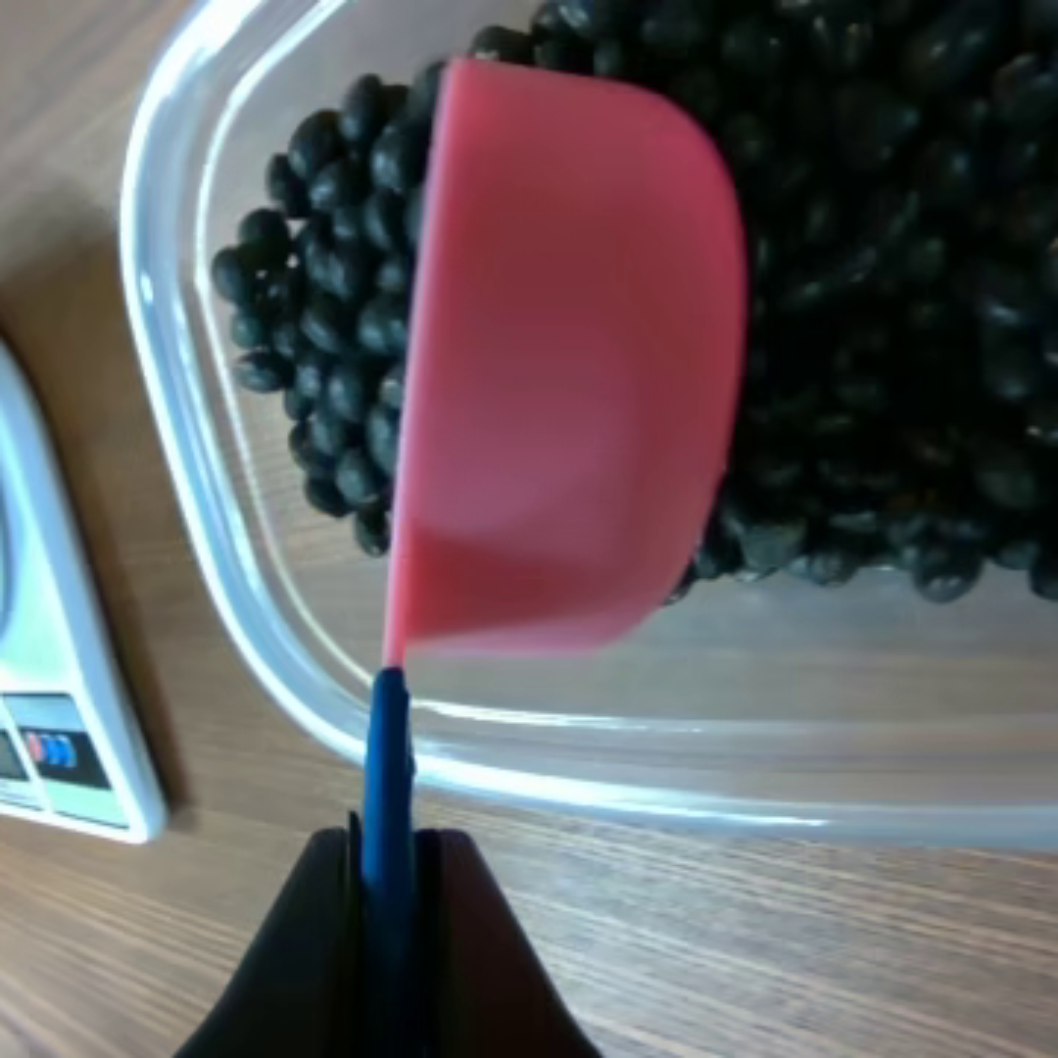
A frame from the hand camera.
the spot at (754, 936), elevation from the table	0 cm
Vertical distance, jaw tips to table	11 cm
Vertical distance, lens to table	17 cm
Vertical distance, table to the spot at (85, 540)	0 cm
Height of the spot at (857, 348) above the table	3 cm
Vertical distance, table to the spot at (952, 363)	3 cm
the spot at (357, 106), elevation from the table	6 cm
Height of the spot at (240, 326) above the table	6 cm
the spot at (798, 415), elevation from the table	3 cm
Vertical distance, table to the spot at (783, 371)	3 cm
